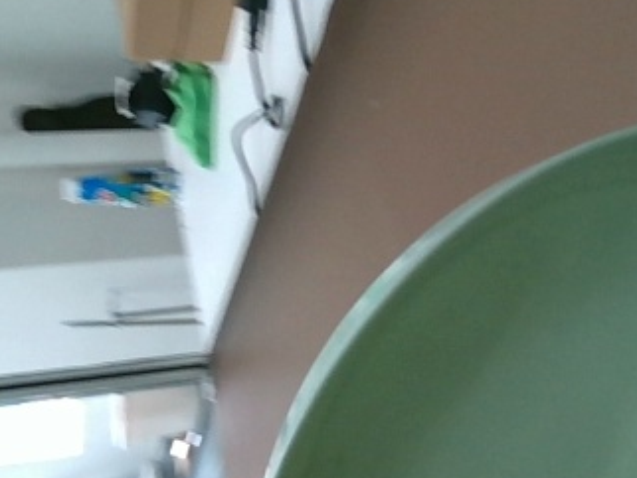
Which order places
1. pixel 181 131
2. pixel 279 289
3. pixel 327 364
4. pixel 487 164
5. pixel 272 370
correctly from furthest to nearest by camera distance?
pixel 181 131
pixel 272 370
pixel 279 289
pixel 487 164
pixel 327 364

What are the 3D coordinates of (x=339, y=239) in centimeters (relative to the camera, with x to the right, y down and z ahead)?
(1.8, 0.2, 68.7)

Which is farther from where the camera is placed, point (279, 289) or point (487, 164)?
point (279, 289)

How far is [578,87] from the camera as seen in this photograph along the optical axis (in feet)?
1.251

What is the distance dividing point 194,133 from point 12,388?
1.637 feet

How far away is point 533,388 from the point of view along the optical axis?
17.3 cm

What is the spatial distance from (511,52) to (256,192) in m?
0.521

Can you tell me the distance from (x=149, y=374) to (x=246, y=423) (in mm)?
261

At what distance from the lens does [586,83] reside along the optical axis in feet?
1.235

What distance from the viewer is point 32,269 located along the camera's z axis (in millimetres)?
2458

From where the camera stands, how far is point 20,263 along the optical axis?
2455mm

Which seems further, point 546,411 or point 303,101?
point 303,101

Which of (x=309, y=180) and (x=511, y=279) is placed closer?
(x=511, y=279)

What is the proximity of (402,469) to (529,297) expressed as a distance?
4.6cm

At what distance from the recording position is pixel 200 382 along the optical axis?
4.111 feet

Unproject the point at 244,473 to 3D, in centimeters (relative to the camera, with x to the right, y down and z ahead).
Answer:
(-10.7, 33.8, 108.3)

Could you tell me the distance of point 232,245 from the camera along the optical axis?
1.046 metres

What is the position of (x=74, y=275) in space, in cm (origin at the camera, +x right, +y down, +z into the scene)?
(-81.2, 12.3, 252.6)

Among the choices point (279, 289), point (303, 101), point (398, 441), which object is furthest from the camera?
point (279, 289)

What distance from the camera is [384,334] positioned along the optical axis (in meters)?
0.147

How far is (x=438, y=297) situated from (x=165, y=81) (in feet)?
3.648

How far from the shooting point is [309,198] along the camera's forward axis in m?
0.753

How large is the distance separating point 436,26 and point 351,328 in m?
0.400
